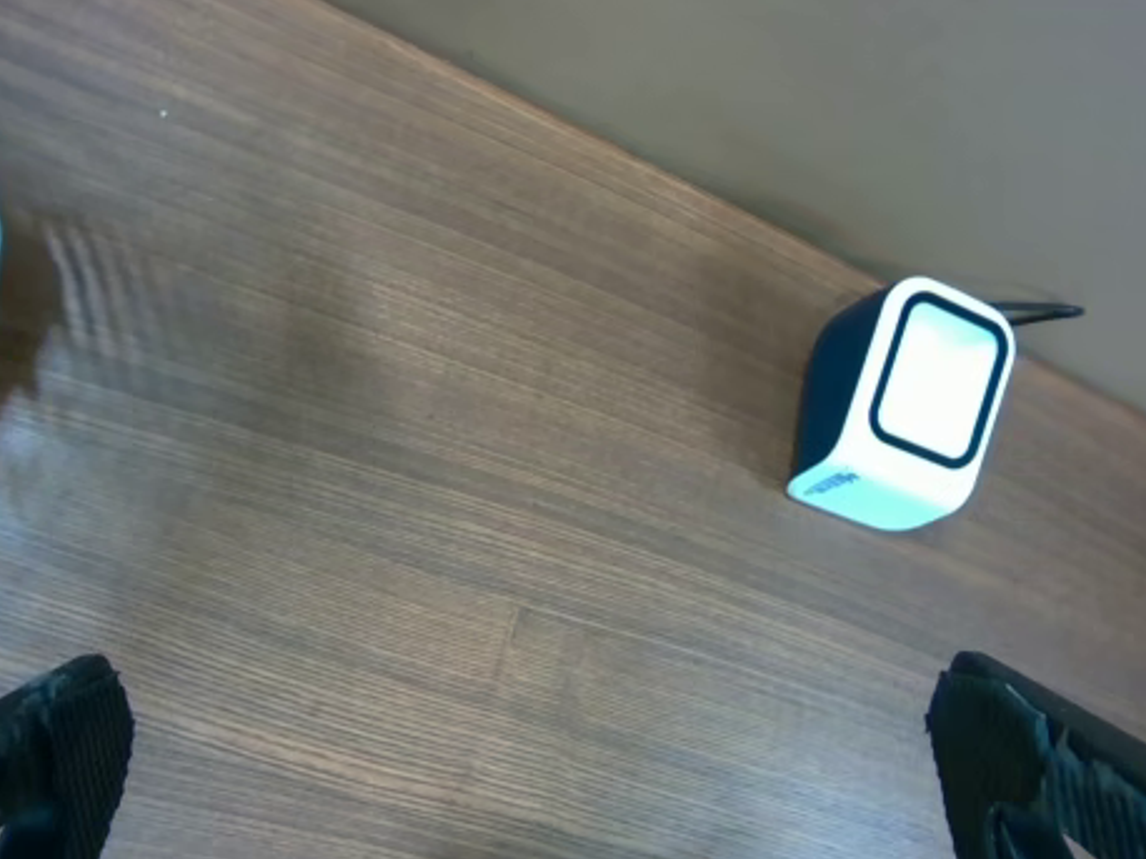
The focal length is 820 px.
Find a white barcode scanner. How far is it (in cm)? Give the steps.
Location: (909, 374)
Edges: (861, 521), (937, 282)
Span in pixels = √((937 - 861)² + (521 - 282)²) = 251 px
Actual span ≈ 13.9 cm
Distance = focal length × actual span / span in pixels = 820 × 13.9 / 251 = 45.4 cm
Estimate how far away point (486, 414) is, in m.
0.423
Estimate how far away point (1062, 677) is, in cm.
50.1
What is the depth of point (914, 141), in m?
0.437
